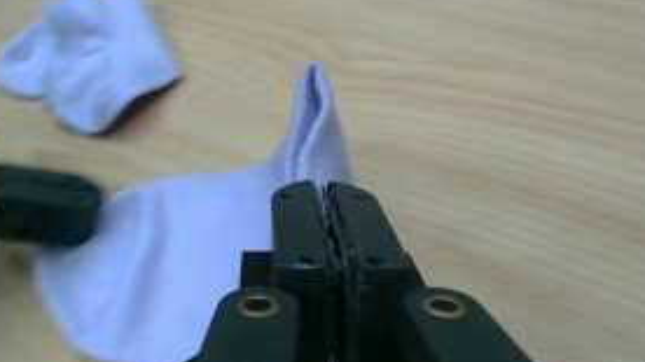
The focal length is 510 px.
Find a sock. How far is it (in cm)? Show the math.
Location: (87, 59)
Opposite edges: (30, 97), (148, 14)
Apparent size = √((148 − 30)² + (97 − 14)²) = 144 px
True size ≈ 8.1 cm
Distance = focal length × true size ÷ apparent size = 510 × 8.1 ÷ 144 = 28.7 cm
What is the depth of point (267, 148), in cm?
21.7
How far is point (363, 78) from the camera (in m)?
0.23
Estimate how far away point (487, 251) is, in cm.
16.4
